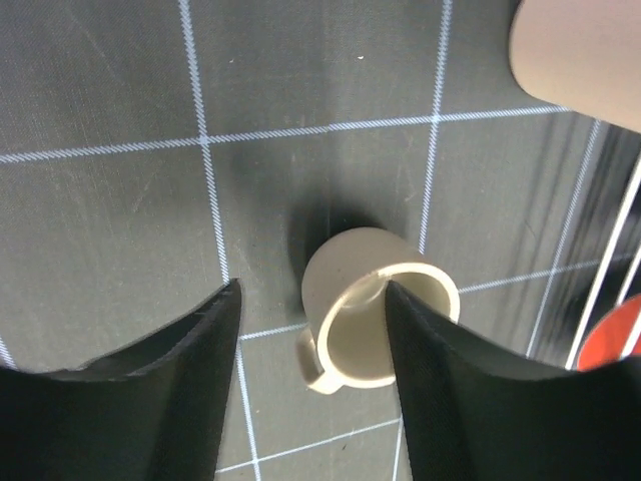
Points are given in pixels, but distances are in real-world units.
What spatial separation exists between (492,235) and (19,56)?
0.780ft

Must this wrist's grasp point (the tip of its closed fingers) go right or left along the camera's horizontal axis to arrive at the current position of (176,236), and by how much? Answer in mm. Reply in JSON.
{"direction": "left", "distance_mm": 63}

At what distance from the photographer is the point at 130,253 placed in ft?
0.58

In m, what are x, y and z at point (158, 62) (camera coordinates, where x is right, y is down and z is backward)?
(-0.062, -0.068, -0.148)

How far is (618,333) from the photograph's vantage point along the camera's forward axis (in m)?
0.26

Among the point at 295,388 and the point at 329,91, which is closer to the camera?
the point at 329,91

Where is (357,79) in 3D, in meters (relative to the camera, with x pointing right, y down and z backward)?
(0.016, -0.071, -0.171)

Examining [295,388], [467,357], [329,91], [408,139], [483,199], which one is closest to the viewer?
[467,357]

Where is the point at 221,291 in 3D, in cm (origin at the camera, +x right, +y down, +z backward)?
(-3.4, 1.7, -13.5)

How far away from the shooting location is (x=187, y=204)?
0.17 metres

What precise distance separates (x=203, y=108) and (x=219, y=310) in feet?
0.29

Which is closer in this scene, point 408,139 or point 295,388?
point 408,139

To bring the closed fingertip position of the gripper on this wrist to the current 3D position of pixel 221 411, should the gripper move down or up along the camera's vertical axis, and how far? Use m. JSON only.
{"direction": "down", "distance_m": 0.032}

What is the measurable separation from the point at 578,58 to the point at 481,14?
0.162ft

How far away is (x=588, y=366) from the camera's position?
27.3 centimetres

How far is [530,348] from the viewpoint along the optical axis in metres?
0.30

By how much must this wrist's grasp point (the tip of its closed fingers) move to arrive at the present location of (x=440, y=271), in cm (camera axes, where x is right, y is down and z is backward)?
(5.2, -0.7, -1.3)

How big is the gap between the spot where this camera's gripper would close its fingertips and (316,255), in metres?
0.04

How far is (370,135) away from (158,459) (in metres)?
0.15

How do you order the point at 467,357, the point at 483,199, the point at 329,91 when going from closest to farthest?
the point at 467,357 → the point at 329,91 → the point at 483,199

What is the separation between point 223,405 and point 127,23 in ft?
0.45

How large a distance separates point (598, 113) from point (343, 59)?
10.5 centimetres

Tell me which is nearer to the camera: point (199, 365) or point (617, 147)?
point (199, 365)

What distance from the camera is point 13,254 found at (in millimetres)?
163

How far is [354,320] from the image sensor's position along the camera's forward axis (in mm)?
208

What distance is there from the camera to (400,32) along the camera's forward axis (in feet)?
0.55

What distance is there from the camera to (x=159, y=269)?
184 mm
